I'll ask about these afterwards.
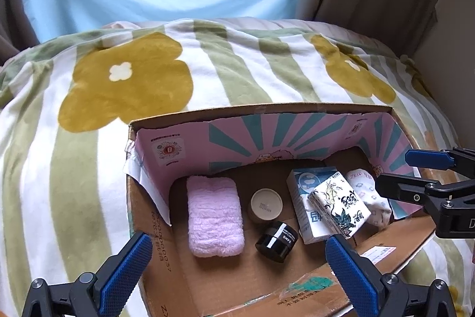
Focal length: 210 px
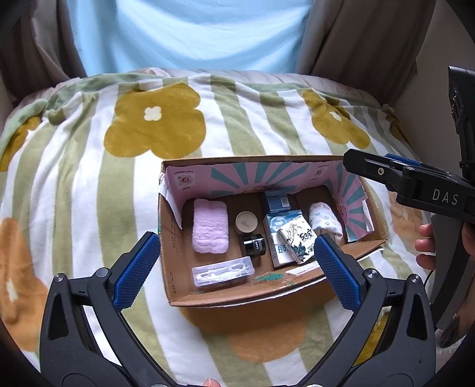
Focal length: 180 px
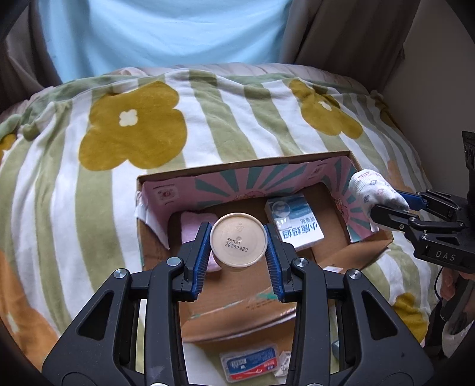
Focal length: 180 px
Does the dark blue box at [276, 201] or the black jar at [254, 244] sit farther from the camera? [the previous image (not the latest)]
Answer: The dark blue box is deeper.
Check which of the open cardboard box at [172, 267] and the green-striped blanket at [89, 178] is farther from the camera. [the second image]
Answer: It's the green-striped blanket.
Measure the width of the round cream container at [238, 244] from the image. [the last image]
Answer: It measures about 1.3 in.
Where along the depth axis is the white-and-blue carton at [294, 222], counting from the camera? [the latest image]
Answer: Depth: 10.1 in.
